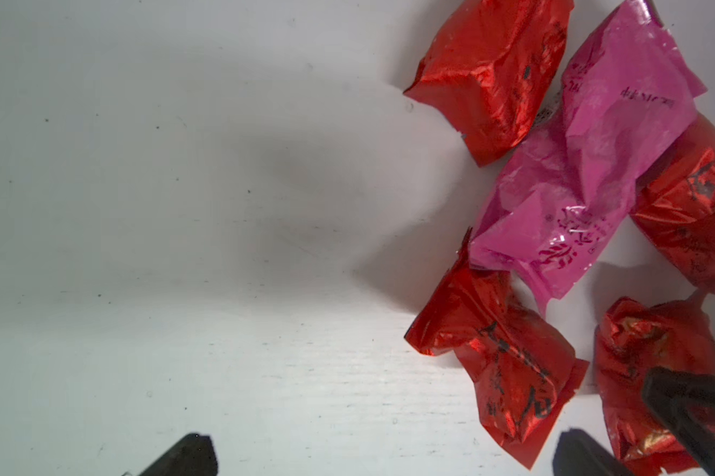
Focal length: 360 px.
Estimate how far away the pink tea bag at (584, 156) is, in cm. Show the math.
Physical span ≈ 11.3 cm
Edge pixels: (506, 269), (670, 35)
Span in the image = √((670 - 506)² + (269 - 35)²) = 286 px
Depth = focal length × physical span / span in the image = 360 × 11.3 / 286 = 14.2 cm
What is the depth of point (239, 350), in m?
0.162
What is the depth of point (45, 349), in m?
0.147
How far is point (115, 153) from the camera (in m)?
0.145
